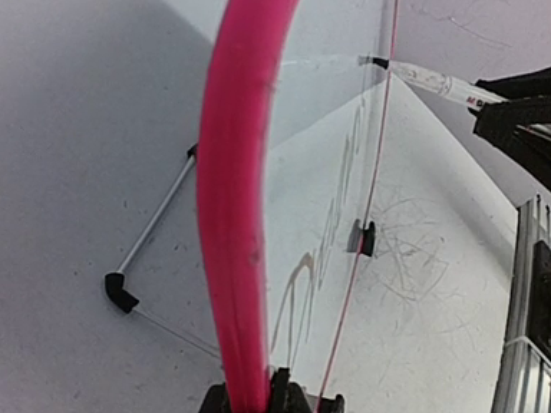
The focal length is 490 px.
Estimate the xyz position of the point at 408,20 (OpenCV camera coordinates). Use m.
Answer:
(0.201, -0.274, 0.675)

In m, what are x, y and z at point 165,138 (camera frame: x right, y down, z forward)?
(-0.085, -0.052, 0.371)

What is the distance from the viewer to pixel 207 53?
453 millimetres

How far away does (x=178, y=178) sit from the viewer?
359 millimetres

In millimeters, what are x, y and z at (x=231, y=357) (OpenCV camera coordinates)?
(-7, 23, 73)

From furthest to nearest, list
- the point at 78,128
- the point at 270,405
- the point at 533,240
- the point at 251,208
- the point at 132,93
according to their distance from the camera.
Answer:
the point at 533,240 → the point at 132,93 → the point at 78,128 → the point at 270,405 → the point at 251,208

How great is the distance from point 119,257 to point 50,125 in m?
0.106

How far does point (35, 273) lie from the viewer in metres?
0.260

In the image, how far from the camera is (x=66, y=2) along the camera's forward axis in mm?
377

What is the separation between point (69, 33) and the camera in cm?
36.3

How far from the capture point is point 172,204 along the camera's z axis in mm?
345

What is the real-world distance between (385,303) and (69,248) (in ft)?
0.889

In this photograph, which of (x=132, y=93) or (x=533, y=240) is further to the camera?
(x=533, y=240)

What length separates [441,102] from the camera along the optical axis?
0.694 meters

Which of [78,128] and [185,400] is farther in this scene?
[78,128]

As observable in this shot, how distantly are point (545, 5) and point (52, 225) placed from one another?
0.657 m

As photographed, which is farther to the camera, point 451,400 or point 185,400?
point 451,400

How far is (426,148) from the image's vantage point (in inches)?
24.44

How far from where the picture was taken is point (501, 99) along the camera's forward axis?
0.203m

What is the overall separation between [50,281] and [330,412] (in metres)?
0.192

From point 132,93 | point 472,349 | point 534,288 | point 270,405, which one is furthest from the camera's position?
point 534,288

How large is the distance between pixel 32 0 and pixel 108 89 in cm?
11.2

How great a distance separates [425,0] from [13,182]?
605 millimetres
